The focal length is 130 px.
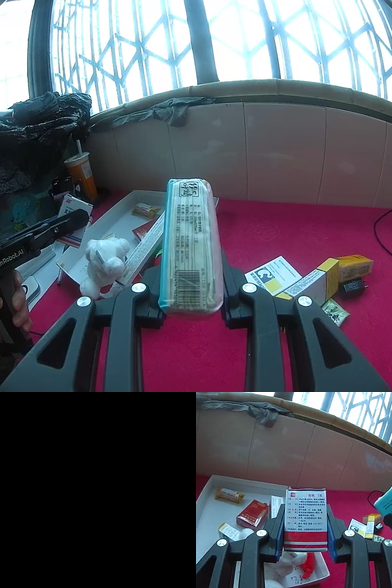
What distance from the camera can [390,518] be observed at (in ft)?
0.49

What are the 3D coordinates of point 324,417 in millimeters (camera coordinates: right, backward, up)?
(112, -439, 271)

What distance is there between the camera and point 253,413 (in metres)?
0.34

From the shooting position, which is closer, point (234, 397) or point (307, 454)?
point (234, 397)

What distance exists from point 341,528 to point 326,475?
0.48m

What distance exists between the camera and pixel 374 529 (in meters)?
0.38

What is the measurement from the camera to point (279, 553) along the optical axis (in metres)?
0.08

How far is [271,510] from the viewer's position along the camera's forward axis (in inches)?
10.87

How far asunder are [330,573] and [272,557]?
0.762 feet

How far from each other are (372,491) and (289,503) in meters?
0.78

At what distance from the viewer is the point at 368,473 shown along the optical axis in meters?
0.62

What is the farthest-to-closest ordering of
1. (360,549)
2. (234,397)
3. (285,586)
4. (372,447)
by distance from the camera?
(372,447)
(234,397)
(285,586)
(360,549)

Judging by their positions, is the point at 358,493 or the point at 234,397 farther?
the point at 358,493

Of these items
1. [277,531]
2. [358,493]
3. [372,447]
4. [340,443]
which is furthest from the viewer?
[358,493]

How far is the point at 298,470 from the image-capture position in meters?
0.49

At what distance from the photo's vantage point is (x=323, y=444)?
0.47 meters

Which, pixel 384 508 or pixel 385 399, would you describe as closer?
pixel 384 508

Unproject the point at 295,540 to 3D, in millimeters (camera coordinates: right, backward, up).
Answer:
(1, -94, -37)

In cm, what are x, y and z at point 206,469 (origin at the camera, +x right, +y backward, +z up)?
(-30.3, -38.8, 6.2)

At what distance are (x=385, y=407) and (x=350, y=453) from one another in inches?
25.53

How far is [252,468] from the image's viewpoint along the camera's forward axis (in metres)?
0.44

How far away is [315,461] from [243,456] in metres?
0.27

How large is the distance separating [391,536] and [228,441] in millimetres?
651
